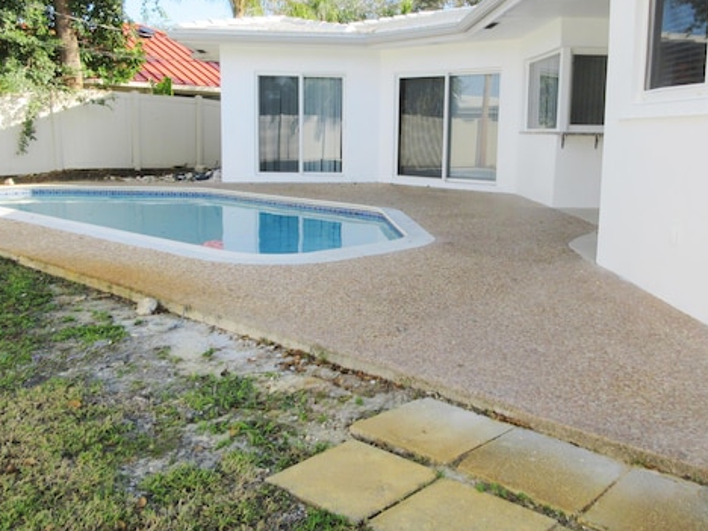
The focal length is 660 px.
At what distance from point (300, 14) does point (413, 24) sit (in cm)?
1316

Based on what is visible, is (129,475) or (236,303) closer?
(129,475)

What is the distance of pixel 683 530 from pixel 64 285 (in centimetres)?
524

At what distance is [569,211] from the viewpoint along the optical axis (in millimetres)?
9978

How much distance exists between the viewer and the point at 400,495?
103 inches

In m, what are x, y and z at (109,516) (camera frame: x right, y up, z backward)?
(-0.89, -0.91, -2.50)

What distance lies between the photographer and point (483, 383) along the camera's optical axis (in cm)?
351

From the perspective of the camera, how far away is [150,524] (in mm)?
2465

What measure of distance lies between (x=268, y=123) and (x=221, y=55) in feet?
5.44

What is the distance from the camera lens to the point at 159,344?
4423mm

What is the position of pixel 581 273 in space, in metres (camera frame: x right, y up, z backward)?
(2.11, -0.07, -6.01)

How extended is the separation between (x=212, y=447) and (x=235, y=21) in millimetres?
12473

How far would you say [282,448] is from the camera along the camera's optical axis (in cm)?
303

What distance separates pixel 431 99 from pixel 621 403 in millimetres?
10632

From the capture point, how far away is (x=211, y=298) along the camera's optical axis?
203 inches

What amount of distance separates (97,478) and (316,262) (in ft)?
12.8

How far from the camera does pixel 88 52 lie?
17676mm

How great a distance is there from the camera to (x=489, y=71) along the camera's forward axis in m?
12.1

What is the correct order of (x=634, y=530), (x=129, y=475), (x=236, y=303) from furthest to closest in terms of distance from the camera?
(x=236, y=303) > (x=129, y=475) > (x=634, y=530)

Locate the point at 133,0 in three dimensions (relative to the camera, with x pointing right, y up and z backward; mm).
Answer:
(-6298, 7601, -18883)

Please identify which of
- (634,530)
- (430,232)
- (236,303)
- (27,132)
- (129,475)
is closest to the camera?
(634,530)

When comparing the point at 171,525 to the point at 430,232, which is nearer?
the point at 171,525

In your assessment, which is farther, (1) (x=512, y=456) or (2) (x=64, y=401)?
(2) (x=64, y=401)
